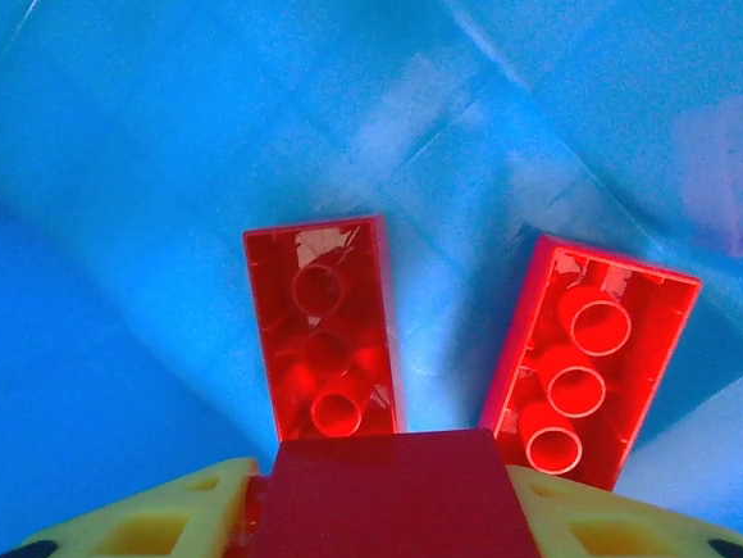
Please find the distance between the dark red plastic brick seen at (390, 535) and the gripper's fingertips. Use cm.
2.9
